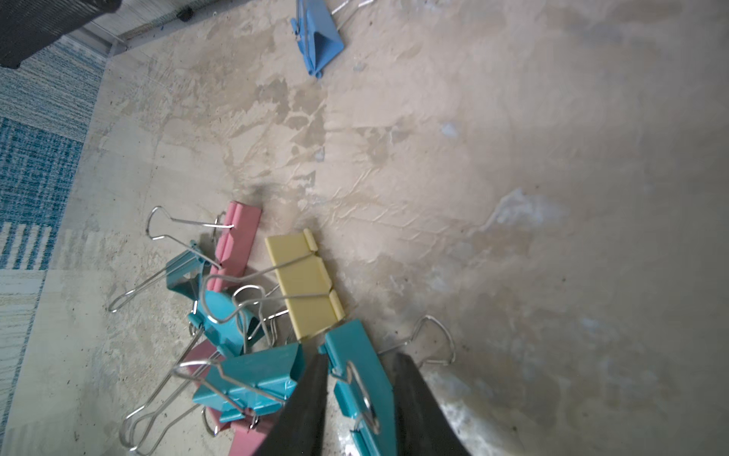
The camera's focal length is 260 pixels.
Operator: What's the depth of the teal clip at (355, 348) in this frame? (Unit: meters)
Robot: 0.116
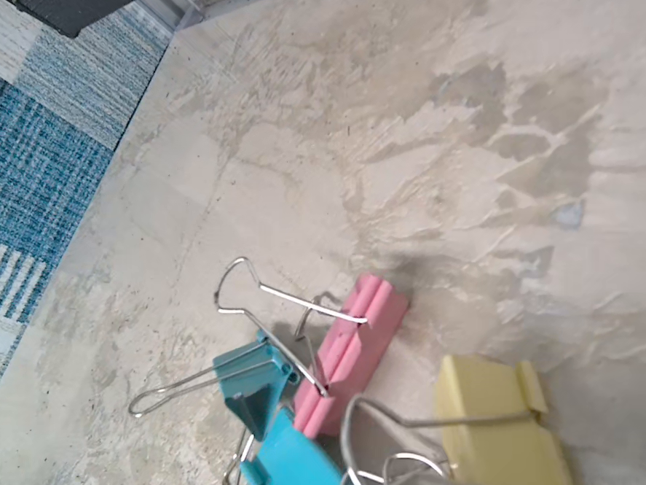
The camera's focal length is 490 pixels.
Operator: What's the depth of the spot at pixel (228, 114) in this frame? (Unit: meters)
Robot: 0.359
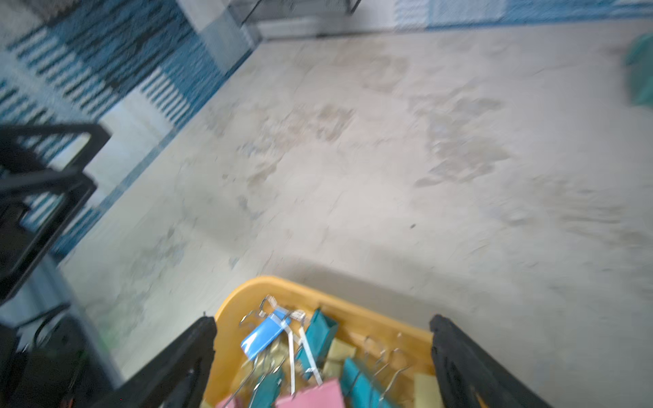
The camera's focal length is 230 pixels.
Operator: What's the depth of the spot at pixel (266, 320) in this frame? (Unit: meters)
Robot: 0.238
